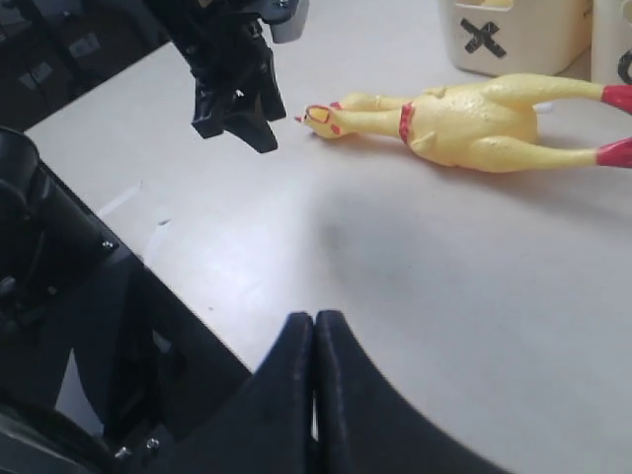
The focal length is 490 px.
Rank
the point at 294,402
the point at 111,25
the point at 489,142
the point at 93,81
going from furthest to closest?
the point at 111,25 > the point at 93,81 > the point at 489,142 > the point at 294,402

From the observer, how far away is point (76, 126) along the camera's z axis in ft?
2.779

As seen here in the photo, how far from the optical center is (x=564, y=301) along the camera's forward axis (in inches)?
14.82

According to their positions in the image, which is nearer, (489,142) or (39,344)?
(489,142)

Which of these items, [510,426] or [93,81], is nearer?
[510,426]

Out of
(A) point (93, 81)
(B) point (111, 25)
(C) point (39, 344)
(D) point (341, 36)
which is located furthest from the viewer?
(B) point (111, 25)

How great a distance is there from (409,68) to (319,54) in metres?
0.170

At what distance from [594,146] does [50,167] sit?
74.8cm

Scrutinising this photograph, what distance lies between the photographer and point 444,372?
1.197 ft

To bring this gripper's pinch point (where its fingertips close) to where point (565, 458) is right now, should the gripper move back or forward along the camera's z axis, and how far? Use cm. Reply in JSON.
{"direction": "forward", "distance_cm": 18.6}

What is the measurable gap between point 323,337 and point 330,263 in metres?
0.369

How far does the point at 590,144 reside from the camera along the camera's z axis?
0.481 metres

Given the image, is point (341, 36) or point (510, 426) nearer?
point (510, 426)

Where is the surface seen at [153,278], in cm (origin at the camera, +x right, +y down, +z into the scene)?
(-17.4, 6.8, 52.9)

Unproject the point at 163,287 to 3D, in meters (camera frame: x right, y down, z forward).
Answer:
(-0.159, 0.076, 0.515)

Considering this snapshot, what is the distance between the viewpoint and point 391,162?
0.544 metres

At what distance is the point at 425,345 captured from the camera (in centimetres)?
38.5

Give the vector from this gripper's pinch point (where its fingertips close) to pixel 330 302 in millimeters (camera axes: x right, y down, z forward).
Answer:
(15, 46, 317)

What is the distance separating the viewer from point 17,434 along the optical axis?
0.788 feet

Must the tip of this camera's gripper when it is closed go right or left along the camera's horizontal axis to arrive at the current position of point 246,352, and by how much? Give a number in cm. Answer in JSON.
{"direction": "left", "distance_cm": 5.9}

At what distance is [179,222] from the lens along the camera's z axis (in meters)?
0.580

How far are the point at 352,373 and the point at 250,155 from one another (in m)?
0.567

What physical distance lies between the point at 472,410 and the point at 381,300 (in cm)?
11.5

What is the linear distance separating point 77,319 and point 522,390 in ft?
1.380

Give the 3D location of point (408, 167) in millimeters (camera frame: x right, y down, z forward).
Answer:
(102, -53, 531)

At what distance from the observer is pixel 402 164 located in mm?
537

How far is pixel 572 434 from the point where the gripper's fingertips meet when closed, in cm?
27.6
